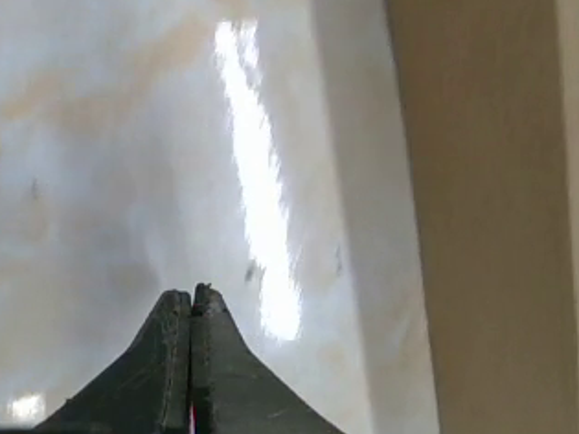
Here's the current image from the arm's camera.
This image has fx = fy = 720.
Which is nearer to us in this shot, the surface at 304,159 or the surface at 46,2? surface at 46,2
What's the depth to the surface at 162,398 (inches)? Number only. 3.5
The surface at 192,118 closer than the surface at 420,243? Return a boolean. True
